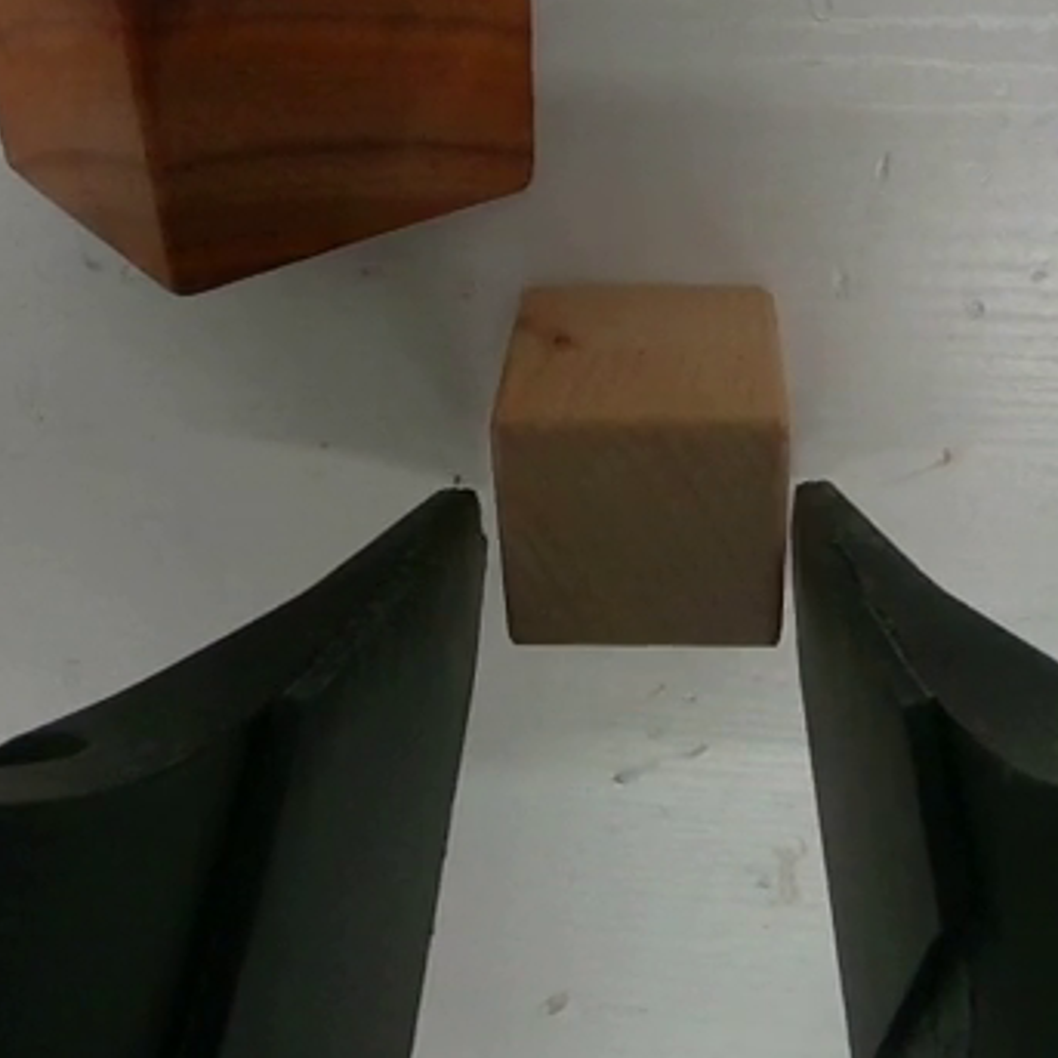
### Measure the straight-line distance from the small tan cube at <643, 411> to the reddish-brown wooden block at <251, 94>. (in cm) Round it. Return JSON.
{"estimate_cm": 5}

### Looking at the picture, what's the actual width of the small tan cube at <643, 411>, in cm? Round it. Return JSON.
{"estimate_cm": 3}

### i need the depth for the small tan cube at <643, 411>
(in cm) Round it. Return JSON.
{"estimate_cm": 12}

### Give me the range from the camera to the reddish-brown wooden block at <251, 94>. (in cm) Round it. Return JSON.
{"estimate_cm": 11}

